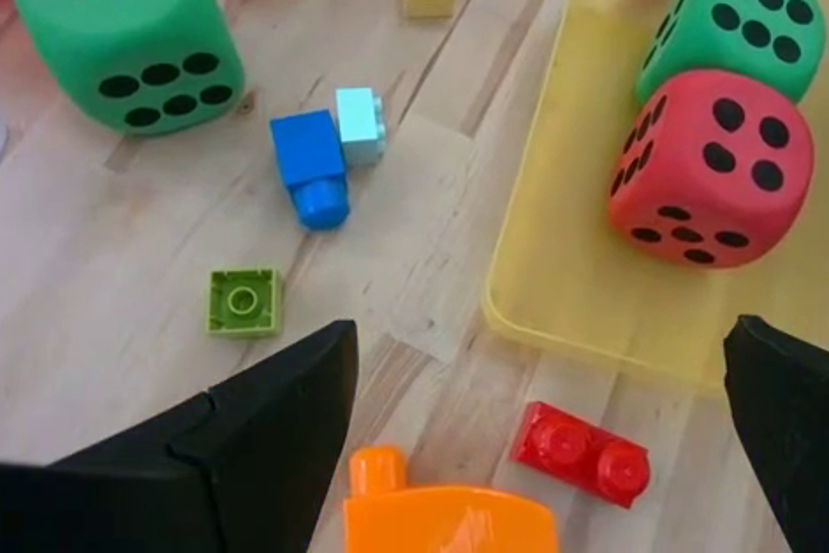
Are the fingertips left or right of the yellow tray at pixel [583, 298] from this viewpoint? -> left
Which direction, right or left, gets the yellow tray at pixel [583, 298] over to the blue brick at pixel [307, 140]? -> left
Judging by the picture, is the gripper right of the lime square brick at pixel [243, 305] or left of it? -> right
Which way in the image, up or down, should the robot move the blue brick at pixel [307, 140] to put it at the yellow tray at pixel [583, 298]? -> down
